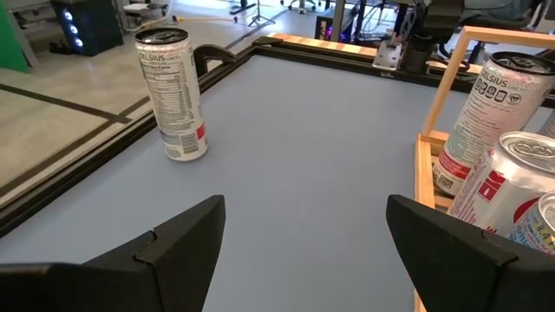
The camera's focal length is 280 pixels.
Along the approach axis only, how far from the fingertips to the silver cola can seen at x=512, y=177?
3.6in

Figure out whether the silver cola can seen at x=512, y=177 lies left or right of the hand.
right

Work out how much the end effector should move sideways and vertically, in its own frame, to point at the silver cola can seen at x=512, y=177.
right by 6.3in, then down by 1.1in

